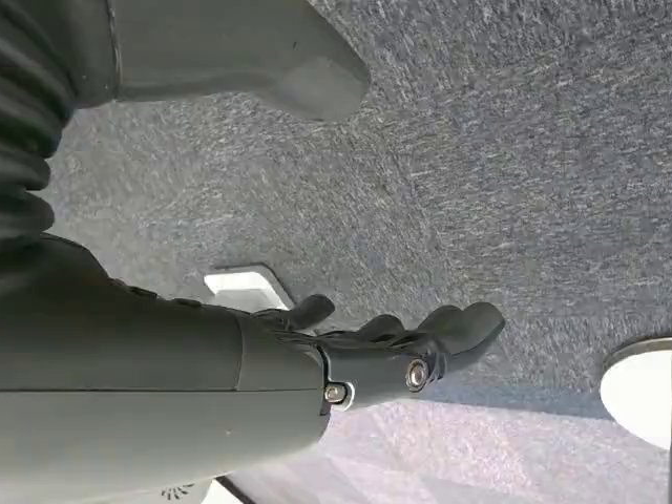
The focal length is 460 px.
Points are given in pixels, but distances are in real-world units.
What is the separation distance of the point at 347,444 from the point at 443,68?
1.485m

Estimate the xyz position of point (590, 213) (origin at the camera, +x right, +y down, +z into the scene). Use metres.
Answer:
(0.397, -0.060, 0.674)

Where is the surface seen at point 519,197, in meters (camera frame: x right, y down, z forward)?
(0.299, -0.089, 0.718)

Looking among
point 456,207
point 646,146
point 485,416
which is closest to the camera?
point 646,146

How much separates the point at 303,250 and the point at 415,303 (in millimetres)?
285

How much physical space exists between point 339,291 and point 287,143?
15.51 inches

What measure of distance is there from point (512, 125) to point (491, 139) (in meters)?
0.039

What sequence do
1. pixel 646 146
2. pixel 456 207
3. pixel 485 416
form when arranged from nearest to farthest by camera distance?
pixel 646 146 → pixel 456 207 → pixel 485 416

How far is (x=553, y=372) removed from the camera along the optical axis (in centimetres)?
94.8

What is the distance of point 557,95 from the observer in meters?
0.589

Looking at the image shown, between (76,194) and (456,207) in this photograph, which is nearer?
(456,207)

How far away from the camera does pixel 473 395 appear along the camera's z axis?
1142 millimetres

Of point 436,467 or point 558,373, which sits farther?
point 436,467

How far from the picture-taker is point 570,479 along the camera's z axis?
1206 millimetres

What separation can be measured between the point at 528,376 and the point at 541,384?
0.038 meters

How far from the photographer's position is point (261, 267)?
1.180 meters

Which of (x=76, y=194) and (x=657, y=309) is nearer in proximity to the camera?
(x=657, y=309)

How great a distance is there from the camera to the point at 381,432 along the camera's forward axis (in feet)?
4.976

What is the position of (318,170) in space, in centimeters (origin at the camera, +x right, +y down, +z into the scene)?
(-3.2, -15.8, 88.8)

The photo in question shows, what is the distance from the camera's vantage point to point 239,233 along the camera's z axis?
45.04 inches

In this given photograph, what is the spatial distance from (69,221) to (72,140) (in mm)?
412

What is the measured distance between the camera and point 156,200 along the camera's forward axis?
3.997 feet

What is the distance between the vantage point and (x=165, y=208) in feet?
4.018
